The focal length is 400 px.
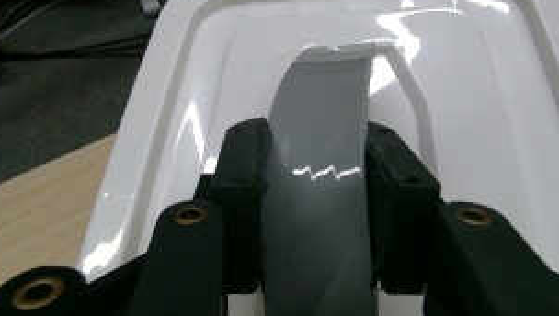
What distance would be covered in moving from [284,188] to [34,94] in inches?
62.56

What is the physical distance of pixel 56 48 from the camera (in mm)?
1538

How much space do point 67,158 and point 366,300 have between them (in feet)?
1.301

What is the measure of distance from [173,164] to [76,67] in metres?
1.495

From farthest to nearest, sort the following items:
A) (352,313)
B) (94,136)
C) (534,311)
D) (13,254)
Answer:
(94,136), (13,254), (352,313), (534,311)

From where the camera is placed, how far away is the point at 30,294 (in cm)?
6.0

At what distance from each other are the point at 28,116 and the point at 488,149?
1.500 meters

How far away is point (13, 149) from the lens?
125.2cm

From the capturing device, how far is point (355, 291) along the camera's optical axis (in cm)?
8.4

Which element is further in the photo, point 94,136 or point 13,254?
point 94,136

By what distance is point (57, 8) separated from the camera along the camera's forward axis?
170.4 cm

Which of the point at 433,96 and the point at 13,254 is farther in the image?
the point at 13,254

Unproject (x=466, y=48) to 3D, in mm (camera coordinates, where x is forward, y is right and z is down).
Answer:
(208, 98, -58)

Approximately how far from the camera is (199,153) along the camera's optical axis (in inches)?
7.80

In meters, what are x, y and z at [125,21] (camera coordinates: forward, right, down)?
(1.608, -0.636, -0.567)

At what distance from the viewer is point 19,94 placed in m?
1.402

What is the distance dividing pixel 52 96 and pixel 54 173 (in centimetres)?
117.2

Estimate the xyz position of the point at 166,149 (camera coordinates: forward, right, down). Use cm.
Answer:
(20.1, -5.7, -0.4)

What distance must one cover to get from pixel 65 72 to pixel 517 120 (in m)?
1.587

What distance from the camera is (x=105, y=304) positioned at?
0.067 m

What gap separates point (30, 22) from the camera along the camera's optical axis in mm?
1659

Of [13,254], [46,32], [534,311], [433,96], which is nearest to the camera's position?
[534,311]
